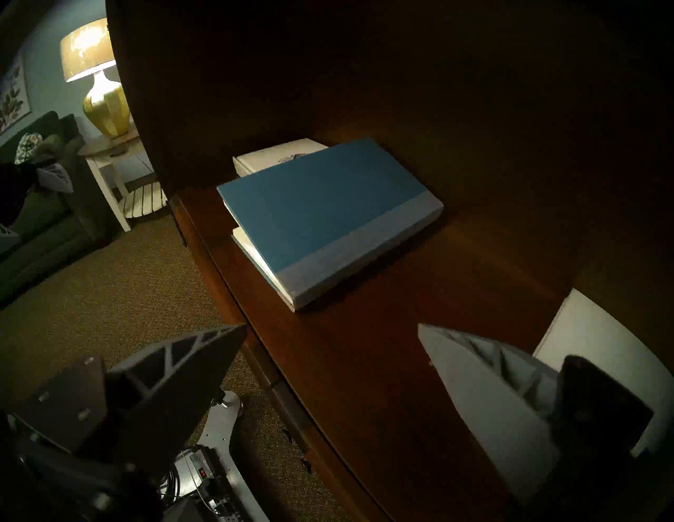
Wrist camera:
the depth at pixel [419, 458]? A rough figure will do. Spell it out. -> Six inches.
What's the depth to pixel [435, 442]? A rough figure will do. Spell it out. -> Seven inches.
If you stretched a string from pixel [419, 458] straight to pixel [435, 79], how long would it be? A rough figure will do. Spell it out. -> Fifteen inches.
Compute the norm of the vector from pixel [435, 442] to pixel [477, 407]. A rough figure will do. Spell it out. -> Six inches.
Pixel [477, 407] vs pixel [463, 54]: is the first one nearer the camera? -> Yes.
